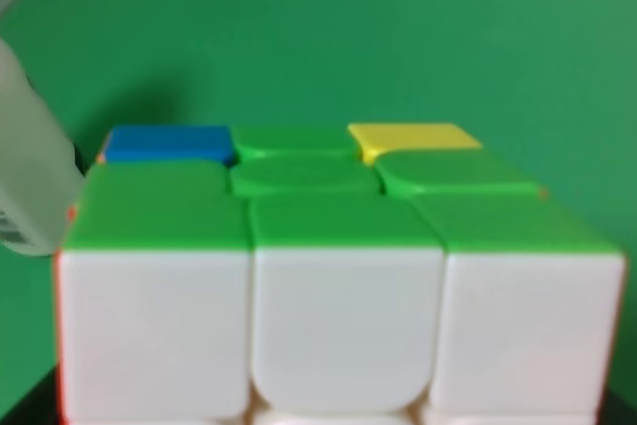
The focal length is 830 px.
**the cube at pixel (x=349, y=267) how wide
Answer in inches.**
0.7 inches

**Tell me how far into the scene the cube at pixel (x=349, y=267) sits, measured from the camera. Answer in inches.**
3.0 inches

